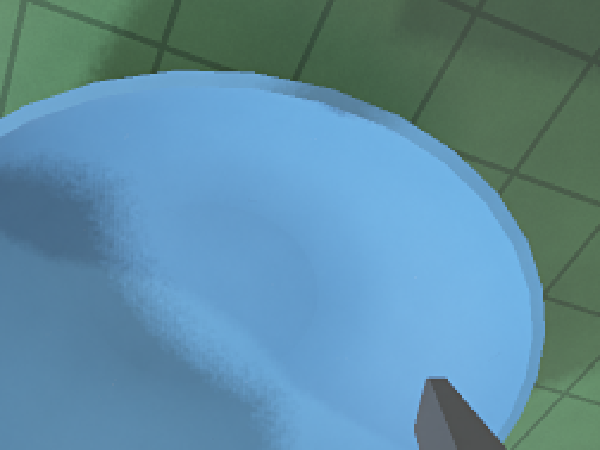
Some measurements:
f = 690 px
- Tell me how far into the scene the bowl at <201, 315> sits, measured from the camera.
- approx. 20.8 cm
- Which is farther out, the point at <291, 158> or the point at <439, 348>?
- the point at <439, 348>
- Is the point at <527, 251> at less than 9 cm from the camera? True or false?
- false
